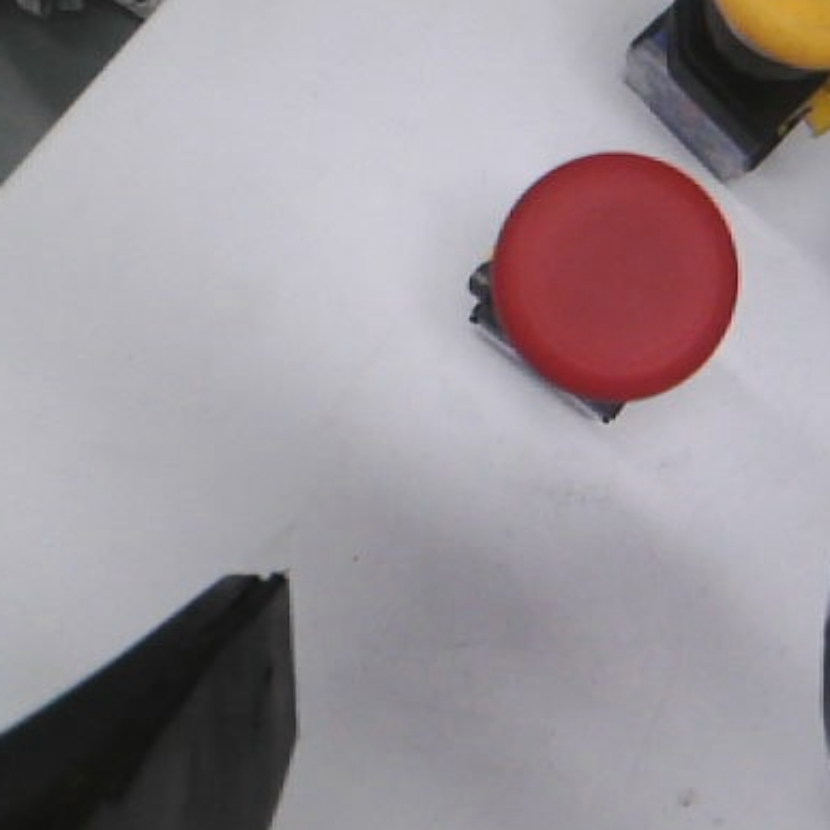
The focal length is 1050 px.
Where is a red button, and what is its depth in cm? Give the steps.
Location: (612, 267)
Edge pixels: (528, 189), (703, 364)
Span in pixels = sqrt((703 - 528)^2 + (364 - 189)^2) = 247 px
True span: about 3.8 cm
Depth = focal length * true span / span in pixels = 1050 * 3.8 / 247 = 16.2 cm
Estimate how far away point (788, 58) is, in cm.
16.7
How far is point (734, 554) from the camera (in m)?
0.235
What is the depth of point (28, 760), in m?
0.075
